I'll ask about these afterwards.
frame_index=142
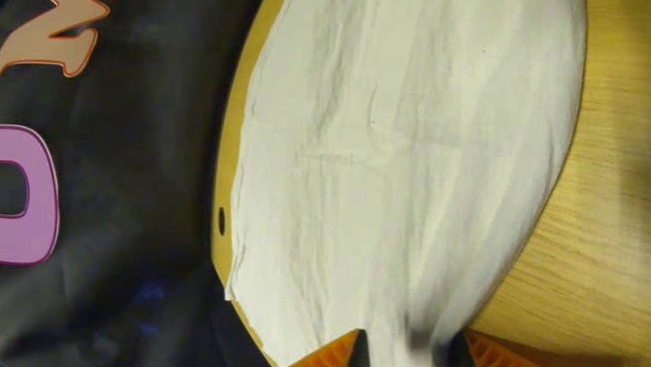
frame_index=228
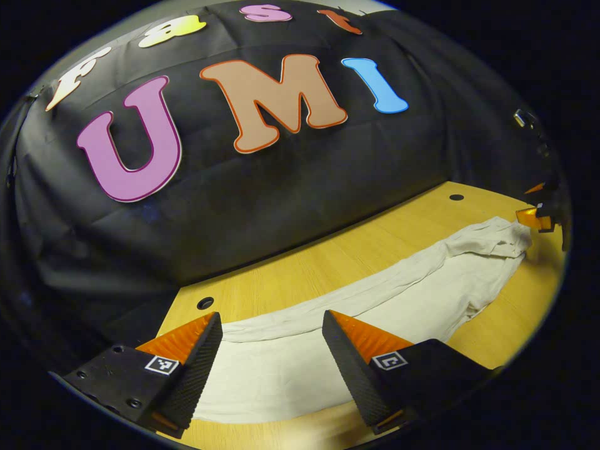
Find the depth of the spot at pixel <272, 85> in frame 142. 36.1 cm
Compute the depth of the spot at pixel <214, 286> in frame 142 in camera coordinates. 70.4 cm
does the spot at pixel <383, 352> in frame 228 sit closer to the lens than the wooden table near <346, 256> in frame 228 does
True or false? true
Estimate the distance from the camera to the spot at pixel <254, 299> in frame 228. 41.1 cm
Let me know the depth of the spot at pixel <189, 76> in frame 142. 62.2 cm
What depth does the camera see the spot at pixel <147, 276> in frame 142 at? 60.4 cm
